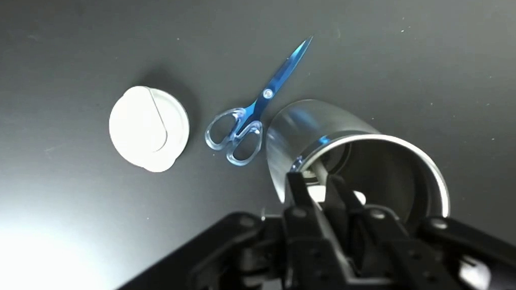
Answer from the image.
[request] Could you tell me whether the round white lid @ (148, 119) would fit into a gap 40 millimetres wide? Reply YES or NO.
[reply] NO
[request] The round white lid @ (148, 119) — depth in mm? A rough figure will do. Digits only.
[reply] 403
